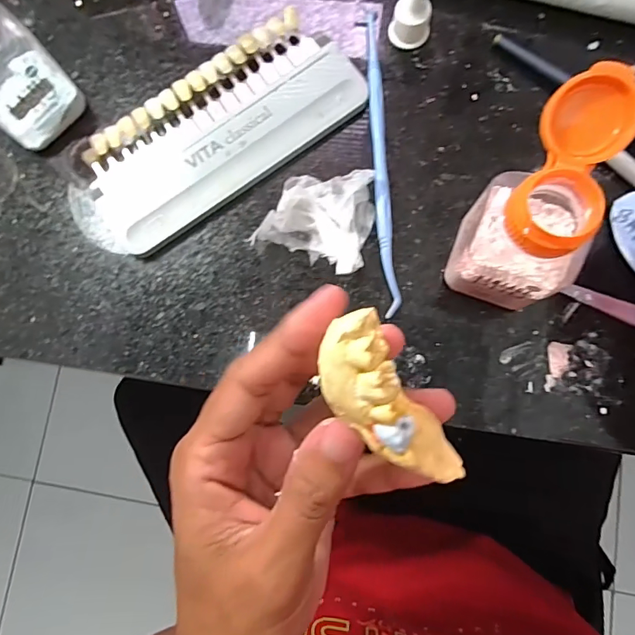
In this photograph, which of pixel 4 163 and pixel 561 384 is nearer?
pixel 561 384

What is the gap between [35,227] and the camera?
232 mm

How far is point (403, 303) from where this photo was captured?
22.1 centimetres

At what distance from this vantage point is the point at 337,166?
23.3 centimetres

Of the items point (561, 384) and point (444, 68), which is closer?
point (561, 384)

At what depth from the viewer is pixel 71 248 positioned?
0.230 meters

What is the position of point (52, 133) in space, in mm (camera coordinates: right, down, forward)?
(-139, -96, 232)

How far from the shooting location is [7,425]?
112.3cm

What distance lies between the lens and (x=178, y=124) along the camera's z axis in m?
0.234

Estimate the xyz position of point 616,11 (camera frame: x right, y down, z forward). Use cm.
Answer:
(14.5, -14.9, 22.9)

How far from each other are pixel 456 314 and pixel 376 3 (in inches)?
6.80

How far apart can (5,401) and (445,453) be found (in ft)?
4.256

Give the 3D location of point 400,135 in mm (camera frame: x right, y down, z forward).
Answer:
(42, -93, 235)

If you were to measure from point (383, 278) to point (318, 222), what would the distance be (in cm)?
4.3

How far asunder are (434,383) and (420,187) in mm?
98

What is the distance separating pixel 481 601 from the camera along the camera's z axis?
339 mm

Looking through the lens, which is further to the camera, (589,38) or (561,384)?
(589,38)

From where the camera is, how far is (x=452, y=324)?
21.9cm

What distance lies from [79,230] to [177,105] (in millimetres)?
83

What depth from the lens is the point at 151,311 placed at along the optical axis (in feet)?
0.733

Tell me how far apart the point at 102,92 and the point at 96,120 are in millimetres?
15
